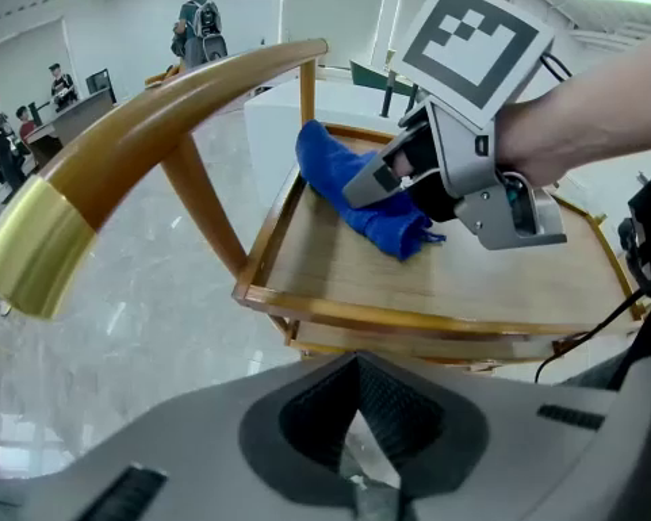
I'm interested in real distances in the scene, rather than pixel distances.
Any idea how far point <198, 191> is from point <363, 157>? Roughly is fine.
~150 millimeters
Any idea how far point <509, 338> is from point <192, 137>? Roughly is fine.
~263 millimeters
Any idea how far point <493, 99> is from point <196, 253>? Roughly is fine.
~1169 millimeters
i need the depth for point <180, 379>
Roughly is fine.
~662 millimeters
